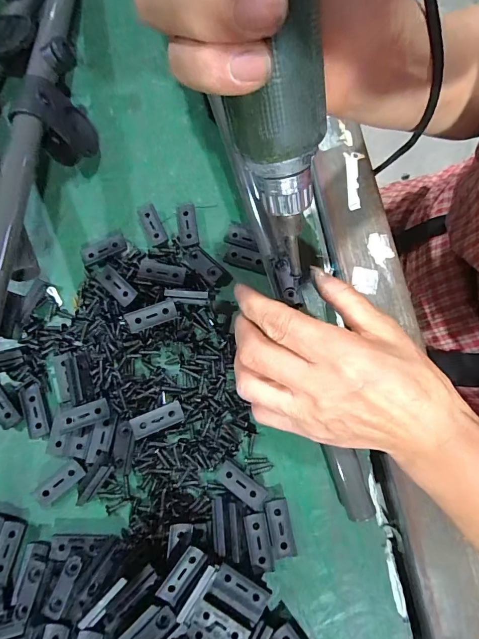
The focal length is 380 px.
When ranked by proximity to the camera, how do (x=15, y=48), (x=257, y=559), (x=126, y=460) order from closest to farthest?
(x=257, y=559), (x=126, y=460), (x=15, y=48)

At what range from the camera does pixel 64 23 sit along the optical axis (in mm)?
356

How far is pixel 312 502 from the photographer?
25.1 centimetres

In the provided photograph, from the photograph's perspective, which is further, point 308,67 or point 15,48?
point 15,48

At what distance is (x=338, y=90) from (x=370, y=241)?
0.136 meters

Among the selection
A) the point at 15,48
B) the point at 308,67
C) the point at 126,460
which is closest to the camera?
the point at 308,67

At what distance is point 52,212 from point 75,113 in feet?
0.266

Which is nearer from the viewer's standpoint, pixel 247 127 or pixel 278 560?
pixel 247 127

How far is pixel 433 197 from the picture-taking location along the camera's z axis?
0.411m

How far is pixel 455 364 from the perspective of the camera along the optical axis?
334 mm

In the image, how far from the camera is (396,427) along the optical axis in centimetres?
19.7

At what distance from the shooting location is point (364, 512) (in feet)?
0.754

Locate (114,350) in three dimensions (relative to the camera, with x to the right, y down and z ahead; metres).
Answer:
(-0.091, 0.023, 0.283)

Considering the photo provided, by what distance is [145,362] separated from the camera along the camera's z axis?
11.07 inches

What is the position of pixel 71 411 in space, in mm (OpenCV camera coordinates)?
(-113, 63, 263)

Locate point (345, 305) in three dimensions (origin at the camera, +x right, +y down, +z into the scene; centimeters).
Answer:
(6.4, -0.8, 22.0)

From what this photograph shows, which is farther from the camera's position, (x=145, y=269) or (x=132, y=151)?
(x=132, y=151)

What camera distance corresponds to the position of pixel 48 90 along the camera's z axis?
29.1 cm

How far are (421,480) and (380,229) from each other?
0.588 ft

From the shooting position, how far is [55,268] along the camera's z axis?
1.020ft

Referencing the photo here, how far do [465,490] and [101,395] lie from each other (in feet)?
0.781

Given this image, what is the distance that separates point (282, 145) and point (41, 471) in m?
0.258

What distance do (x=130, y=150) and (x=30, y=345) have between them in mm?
181
